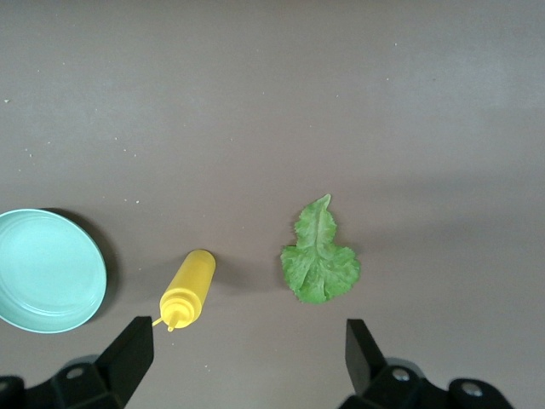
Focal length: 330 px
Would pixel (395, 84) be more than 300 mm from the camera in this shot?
Yes

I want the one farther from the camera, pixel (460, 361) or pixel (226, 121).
Pixel (460, 361)

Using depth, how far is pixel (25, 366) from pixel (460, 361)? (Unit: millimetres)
Approx. 728 mm

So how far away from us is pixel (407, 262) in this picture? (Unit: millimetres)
Approx. 509 mm

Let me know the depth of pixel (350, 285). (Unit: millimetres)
Approx. 509 mm

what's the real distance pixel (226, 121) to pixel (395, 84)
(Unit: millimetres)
Approx. 239 mm

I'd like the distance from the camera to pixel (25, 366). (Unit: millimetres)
Approx. 548 mm

